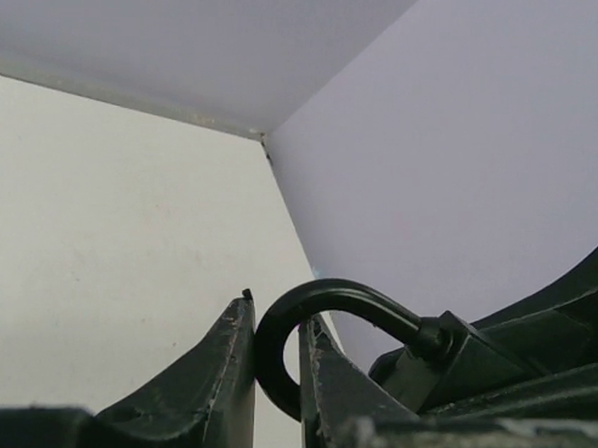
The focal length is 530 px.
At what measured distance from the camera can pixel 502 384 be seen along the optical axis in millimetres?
142

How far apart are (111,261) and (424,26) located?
59.3cm

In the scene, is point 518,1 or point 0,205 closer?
point 0,205

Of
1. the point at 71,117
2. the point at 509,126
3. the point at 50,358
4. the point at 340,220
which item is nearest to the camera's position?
the point at 50,358

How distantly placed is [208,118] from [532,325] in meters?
0.82

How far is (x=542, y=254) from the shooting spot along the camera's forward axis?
70.0 cm

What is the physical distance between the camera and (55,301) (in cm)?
53.5

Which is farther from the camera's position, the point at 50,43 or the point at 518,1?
the point at 518,1

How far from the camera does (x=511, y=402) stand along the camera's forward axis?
0.400 ft

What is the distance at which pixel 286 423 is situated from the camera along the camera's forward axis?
0.66 metres

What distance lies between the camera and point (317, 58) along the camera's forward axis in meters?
0.88

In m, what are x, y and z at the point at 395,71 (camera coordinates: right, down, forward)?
(0.157, -0.247, 0.867)

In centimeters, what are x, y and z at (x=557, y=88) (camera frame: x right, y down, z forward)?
(34.5, -18.1, 70.8)

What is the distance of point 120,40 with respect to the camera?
2.337ft

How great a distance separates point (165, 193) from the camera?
2.407 feet

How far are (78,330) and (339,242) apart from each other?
0.48 m

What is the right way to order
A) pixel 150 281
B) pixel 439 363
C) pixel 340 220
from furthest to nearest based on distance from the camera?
pixel 340 220 → pixel 150 281 → pixel 439 363

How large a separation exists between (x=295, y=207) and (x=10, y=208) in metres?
0.52

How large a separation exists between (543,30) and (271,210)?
0.48 m

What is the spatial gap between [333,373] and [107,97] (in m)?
0.76

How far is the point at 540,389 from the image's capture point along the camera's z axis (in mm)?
124

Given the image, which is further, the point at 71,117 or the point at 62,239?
the point at 71,117

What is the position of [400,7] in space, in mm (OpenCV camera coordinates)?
(160, -339, 846)
